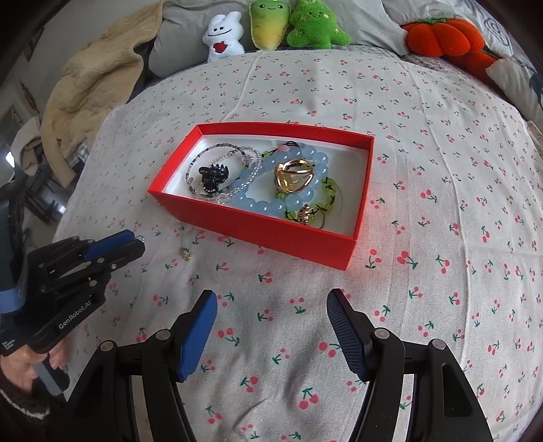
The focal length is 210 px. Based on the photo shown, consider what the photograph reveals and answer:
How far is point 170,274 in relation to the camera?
179 mm

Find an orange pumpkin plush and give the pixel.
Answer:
(437, 37)

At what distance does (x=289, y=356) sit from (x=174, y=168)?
195 mm

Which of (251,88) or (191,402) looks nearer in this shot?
(191,402)

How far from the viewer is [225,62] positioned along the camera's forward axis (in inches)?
12.70

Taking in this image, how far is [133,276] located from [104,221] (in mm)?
133

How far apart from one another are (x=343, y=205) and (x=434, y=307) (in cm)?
10.6

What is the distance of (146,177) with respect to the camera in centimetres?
25.1

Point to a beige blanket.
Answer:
(91,85)

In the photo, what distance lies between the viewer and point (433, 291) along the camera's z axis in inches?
4.81

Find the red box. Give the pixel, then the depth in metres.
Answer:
(257, 227), 0.140 metres

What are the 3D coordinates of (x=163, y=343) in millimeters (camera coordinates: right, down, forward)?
(-43, 41, 67)

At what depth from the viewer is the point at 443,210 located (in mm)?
149

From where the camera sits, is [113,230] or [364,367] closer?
[364,367]

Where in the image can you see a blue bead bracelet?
(271,203)

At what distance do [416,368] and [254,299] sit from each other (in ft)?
0.397

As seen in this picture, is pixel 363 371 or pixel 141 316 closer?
pixel 363 371

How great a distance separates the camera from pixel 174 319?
0.160m

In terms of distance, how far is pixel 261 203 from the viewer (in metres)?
0.144

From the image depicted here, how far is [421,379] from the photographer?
5.2cm

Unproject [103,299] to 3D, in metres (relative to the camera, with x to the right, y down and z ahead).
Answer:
(-0.122, 0.043, 0.109)
